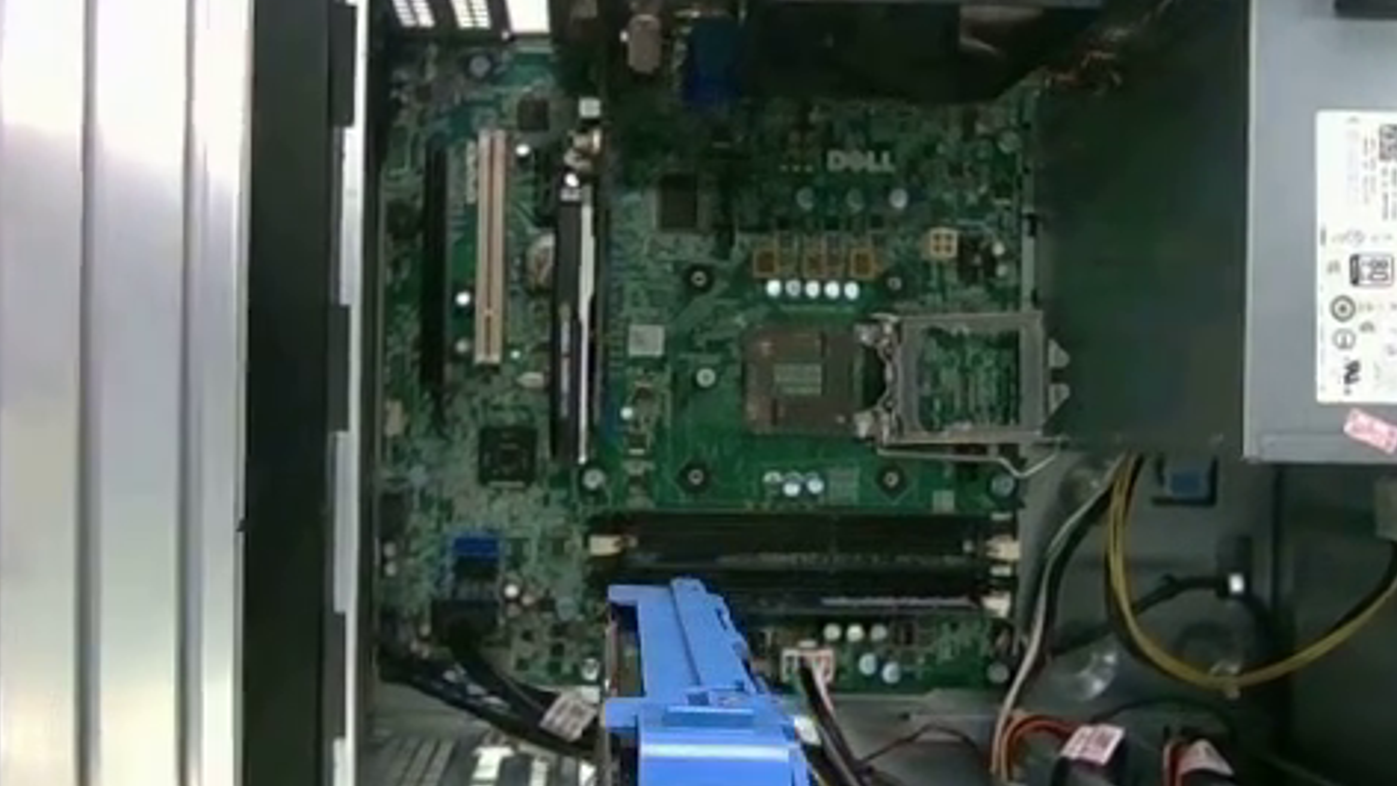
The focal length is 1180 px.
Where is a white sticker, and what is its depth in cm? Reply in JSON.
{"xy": [1392, 169], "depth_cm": 31.0}
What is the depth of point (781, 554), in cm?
44.1
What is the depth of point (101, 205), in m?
0.460
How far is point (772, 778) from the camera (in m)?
0.132
